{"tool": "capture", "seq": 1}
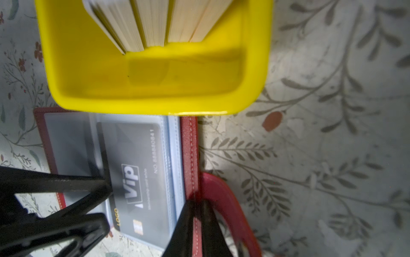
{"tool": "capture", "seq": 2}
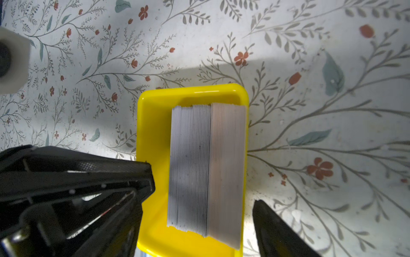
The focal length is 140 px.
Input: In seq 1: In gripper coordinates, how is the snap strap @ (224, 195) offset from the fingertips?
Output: 0.017 metres right / 0.014 metres up / 0.003 metres back
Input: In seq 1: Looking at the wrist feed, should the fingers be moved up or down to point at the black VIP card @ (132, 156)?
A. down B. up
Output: B.
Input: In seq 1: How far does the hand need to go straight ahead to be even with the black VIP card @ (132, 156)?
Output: 0.017 metres
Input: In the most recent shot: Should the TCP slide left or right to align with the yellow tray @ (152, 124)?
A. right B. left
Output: B.
